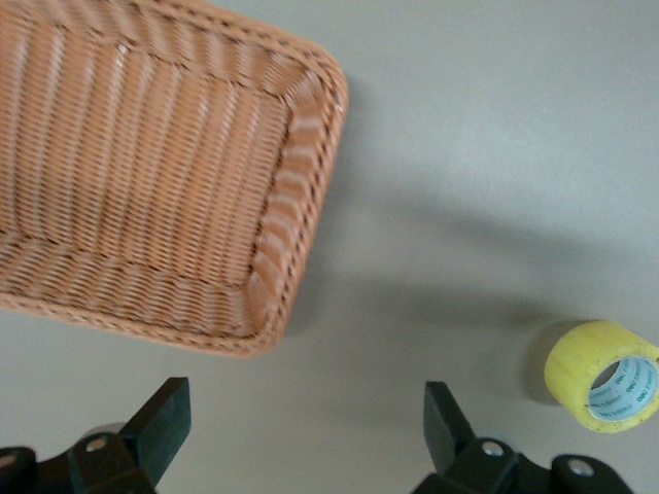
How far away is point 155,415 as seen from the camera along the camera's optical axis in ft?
0.404

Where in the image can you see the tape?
(605,375)

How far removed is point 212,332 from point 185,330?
21mm

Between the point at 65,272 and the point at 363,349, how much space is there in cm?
28.1

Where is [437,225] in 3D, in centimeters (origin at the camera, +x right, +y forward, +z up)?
(10.0, 38.2, 2.4)

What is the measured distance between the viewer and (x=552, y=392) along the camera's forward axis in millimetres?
443

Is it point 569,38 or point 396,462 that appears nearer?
point 569,38

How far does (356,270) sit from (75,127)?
0.874ft

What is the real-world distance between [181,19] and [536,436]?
21.90 inches

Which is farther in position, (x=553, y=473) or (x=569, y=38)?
(x=569, y=38)

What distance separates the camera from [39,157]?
1.050ft

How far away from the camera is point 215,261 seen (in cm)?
36.1

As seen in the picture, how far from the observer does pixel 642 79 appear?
1.189ft

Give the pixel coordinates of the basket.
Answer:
(298, 206)

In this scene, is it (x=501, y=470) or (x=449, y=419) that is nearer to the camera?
(x=501, y=470)

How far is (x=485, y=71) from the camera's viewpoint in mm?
344

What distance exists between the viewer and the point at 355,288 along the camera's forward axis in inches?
15.44

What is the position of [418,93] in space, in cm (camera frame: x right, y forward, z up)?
(7.4, 34.3, 13.7)

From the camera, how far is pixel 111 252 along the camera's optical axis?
1.151 feet
